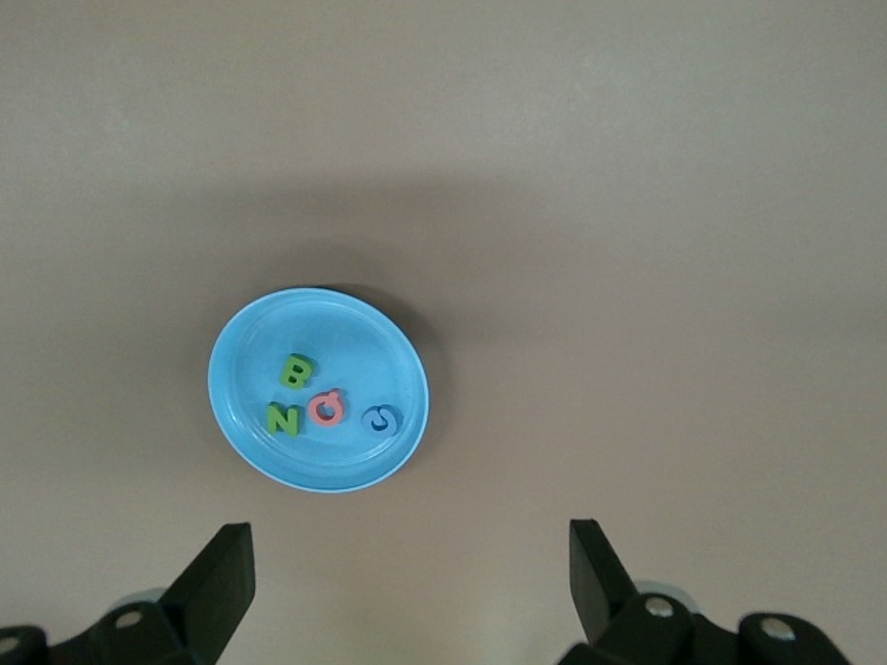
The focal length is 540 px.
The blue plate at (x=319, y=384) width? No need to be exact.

Roughly 8 inches.

